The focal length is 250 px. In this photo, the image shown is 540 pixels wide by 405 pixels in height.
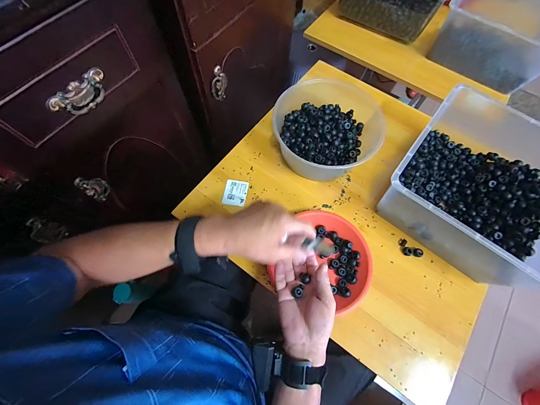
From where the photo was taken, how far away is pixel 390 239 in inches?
20.23

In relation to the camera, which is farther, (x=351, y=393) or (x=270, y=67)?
(x=270, y=67)

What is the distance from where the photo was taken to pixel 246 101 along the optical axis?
72.5cm

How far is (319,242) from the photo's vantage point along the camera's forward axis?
499 mm

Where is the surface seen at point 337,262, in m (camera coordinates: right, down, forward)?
(0.133, 0.117, 0.482)

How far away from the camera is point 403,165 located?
0.421 meters

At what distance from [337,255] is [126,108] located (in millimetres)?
500

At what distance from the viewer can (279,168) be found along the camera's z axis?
1.879ft

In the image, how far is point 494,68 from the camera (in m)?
0.644

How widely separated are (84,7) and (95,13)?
0.060ft

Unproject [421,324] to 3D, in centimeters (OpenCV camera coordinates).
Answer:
(27.9, 22.5, 45.3)

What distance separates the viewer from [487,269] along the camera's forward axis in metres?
0.445

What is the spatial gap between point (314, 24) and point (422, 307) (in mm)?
818

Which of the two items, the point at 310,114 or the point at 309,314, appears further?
the point at 310,114

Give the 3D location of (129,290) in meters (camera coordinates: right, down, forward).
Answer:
(-0.411, 0.259, 0.722)

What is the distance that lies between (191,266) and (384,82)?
52.95 inches

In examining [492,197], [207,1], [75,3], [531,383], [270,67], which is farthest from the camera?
[531,383]

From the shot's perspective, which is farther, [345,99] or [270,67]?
[270,67]

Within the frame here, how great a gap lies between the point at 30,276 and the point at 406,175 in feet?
1.982

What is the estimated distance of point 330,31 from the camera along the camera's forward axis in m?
0.777

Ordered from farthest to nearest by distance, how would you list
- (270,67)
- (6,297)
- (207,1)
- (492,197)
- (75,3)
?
(270,67) → (492,197) → (207,1) → (75,3) → (6,297)

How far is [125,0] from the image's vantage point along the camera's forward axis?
370 millimetres

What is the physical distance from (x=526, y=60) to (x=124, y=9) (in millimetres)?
875
